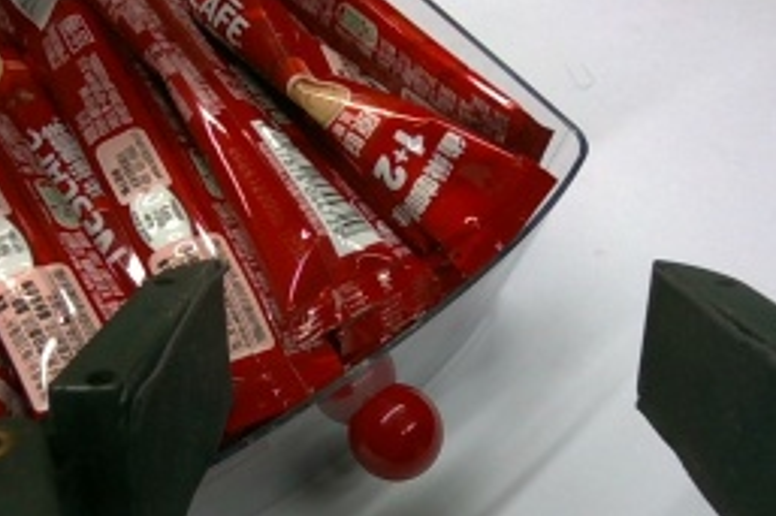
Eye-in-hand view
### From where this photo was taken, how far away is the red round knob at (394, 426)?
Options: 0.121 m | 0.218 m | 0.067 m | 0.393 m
0.121 m

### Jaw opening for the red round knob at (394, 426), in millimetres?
18 mm.

